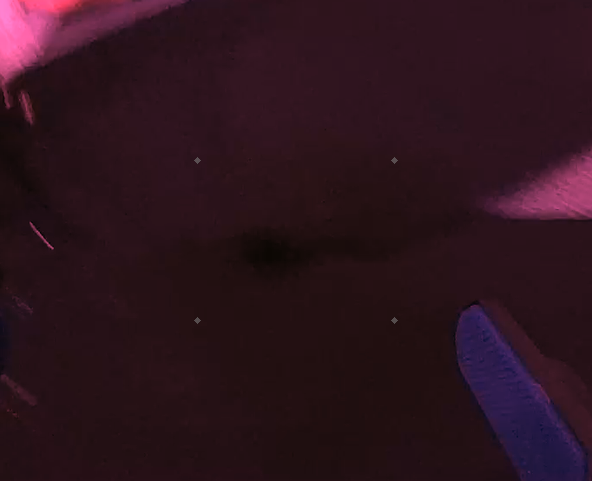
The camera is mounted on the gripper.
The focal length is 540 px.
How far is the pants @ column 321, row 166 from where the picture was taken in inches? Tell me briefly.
Somewhere near 9.7 inches.
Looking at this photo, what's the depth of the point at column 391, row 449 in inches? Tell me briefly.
Estimated at 7.5 inches.
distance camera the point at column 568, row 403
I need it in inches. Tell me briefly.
About 3.2 inches from the camera.
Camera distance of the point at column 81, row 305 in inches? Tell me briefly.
Close to 12.0 inches.
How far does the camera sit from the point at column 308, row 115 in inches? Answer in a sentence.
I'd say 10.4 inches.
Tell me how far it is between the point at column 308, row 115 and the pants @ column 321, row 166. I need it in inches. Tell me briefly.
About 1.3 inches, straight-line.
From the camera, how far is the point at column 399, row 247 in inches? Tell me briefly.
Close to 8.7 inches.
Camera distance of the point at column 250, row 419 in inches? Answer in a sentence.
I'd estimate 8.8 inches.
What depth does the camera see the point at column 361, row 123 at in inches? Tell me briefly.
Depth: 9.6 inches.
